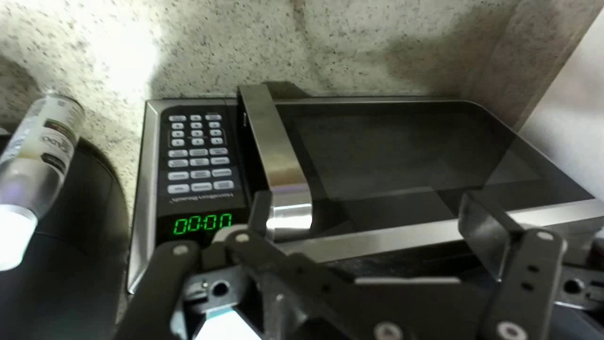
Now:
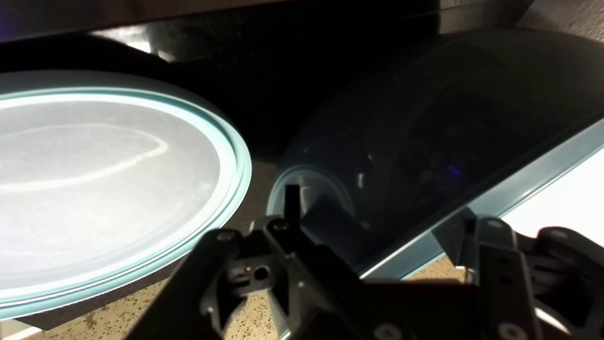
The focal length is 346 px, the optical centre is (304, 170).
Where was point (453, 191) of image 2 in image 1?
moved
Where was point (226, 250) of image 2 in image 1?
on the gripper
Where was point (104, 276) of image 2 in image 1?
out of view
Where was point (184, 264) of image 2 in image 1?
on the gripper
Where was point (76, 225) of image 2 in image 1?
out of view
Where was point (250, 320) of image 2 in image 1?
out of view
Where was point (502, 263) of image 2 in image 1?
on the gripper
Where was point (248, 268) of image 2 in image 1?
on the gripper
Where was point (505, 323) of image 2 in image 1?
on the gripper
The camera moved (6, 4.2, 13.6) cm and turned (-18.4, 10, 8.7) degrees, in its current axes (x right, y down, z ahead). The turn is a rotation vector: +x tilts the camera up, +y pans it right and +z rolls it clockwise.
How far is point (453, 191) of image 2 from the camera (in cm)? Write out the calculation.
In image 1: it moved, so can't triangulate
Estimated depth ≈ 12.6 cm
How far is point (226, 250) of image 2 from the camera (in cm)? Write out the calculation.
In image 1: it moves with the camera, so can't triangulate
Estimated depth ≈ 10.6 cm
